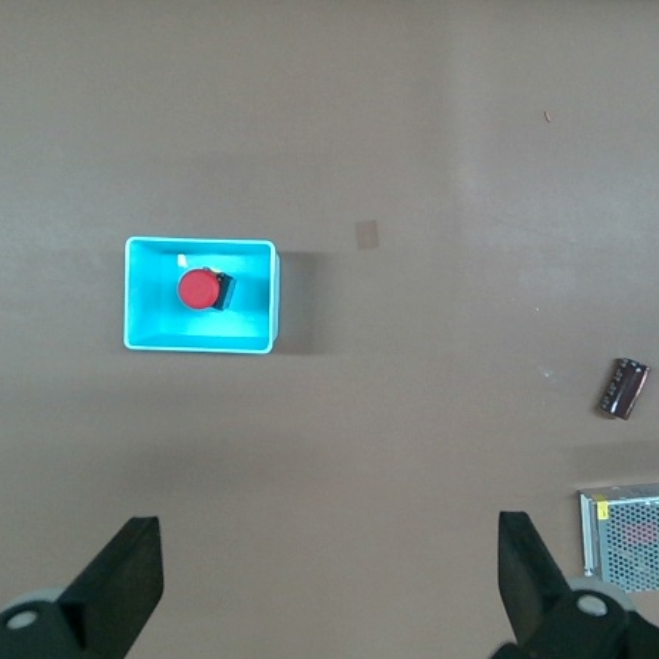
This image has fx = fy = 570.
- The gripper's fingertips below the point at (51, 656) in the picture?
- No.
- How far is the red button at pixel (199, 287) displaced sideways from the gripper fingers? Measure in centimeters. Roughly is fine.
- About 15 centimeters to the left, I think.
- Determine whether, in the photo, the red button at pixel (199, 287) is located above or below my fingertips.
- In the photo, the red button at pixel (199, 287) is above the fingertips.
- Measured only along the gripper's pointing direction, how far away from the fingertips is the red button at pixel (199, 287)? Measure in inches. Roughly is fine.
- Roughly 15 inches ahead of the tips.
